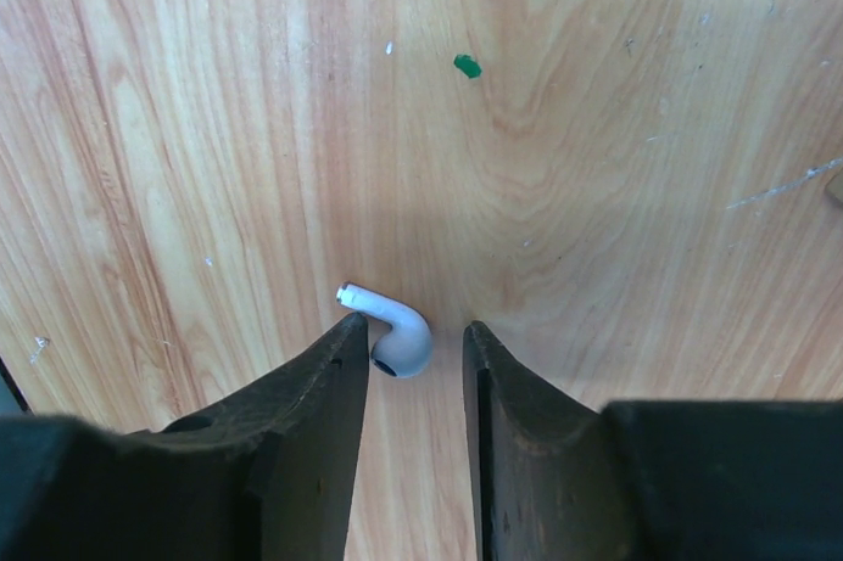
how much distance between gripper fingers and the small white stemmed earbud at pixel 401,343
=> 0.6 cm
